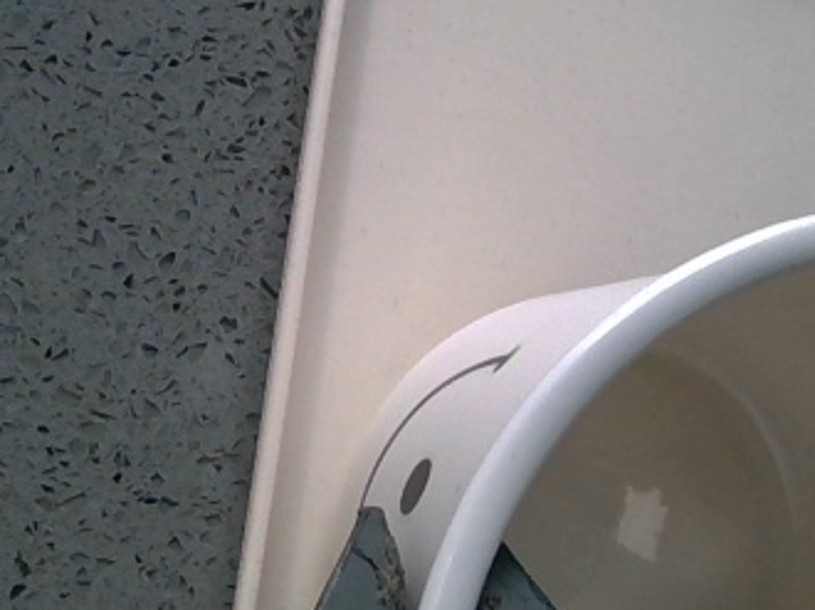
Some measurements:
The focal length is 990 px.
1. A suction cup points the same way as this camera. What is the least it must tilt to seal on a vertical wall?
67°
